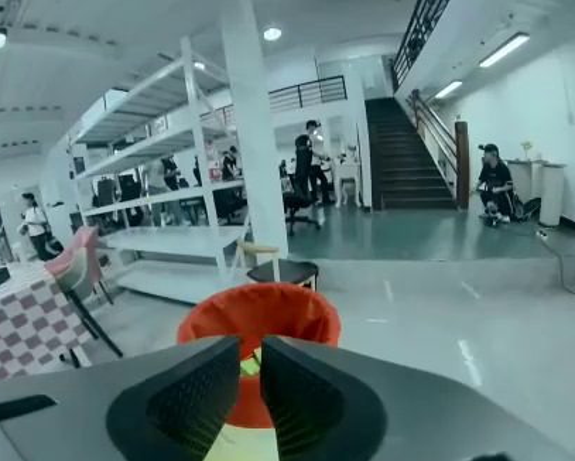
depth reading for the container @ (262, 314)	0.3 meters
